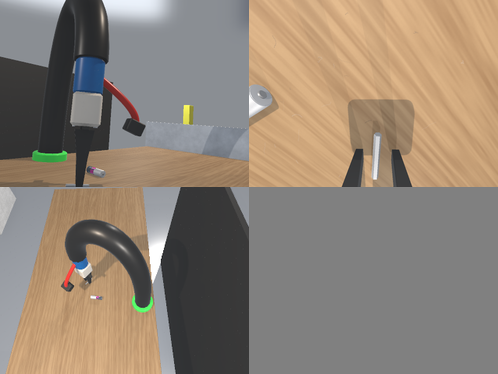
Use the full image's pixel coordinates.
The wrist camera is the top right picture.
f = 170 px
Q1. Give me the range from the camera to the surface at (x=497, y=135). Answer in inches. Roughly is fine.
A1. 5in

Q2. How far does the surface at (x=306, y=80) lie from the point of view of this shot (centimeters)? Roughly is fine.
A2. 10cm

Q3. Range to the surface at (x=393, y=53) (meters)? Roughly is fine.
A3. 0.09m

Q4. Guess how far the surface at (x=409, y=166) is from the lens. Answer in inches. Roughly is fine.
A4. 5in

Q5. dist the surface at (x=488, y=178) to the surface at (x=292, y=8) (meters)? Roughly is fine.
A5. 0.18m

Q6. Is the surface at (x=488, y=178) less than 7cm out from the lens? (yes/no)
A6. no

